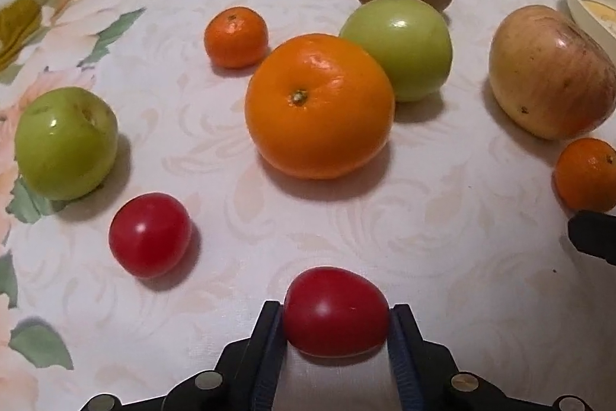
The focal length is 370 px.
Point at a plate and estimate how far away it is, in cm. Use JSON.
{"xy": [595, 8], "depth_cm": 25.5}
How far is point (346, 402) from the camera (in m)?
0.11
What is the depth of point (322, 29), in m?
0.20
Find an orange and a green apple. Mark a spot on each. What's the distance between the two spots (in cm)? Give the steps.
Orange: pixel (318, 102), depth ≈ 11.9 cm
Green apple: pixel (404, 35), depth ≈ 13.5 cm
Offset in the image plane ≈ 5.0 cm
Depth offset = 13.5 - 11.9 = 1.6 cm
Straight-line distance = sqrt(offset in the image plane^2 + depth offset^2) = sqrt(5.0^2 + 1.6^2) = 5.2 cm
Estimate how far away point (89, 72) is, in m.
0.19
